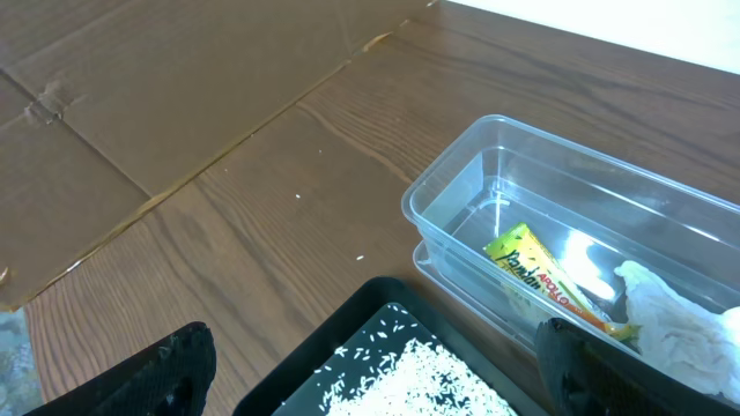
Measured against the claw, the tissue seen at (689,336) lies right.
The axial distance from the jaws to the tissue seen at (689,336) is 12.9 centimeters.
